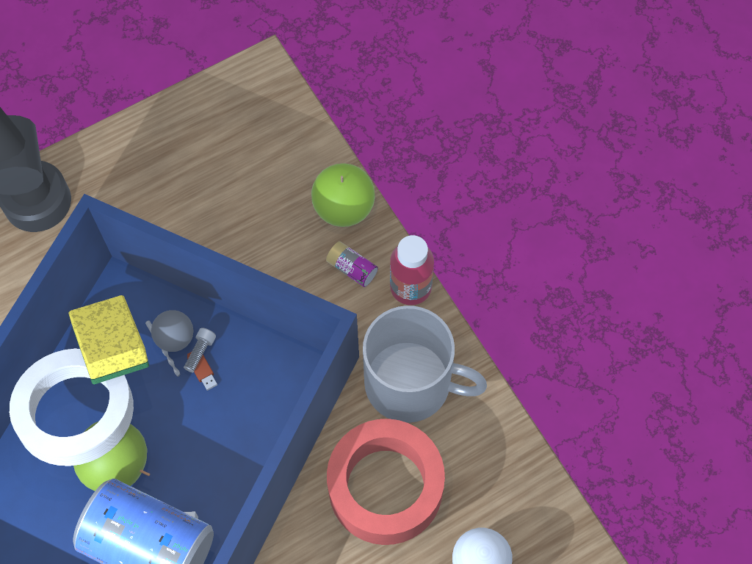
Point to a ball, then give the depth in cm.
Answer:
(172,330), 127.5 cm

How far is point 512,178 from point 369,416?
3.152ft

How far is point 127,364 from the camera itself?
1187 mm

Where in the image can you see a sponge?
(109, 339)

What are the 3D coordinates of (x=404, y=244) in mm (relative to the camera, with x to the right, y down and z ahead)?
(28, -37, 1256)

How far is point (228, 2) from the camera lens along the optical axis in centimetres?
230.8

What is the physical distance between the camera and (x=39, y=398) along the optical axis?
4.003 ft

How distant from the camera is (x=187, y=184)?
1.390 meters

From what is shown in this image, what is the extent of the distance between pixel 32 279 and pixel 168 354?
16.7 centimetres

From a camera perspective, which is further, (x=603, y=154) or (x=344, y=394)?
(x=603, y=154)

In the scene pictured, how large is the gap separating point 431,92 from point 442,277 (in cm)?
35.7

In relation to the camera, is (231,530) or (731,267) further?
(731,267)

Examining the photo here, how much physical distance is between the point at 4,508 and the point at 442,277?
99.5cm

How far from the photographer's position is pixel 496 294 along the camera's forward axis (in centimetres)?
207.6

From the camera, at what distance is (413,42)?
2.270 metres

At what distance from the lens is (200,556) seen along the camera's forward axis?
3.835 ft

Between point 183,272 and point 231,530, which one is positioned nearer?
point 231,530

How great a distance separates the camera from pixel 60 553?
1229 mm

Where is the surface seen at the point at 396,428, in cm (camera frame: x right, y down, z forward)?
(2.0, 14.2, 122.9)
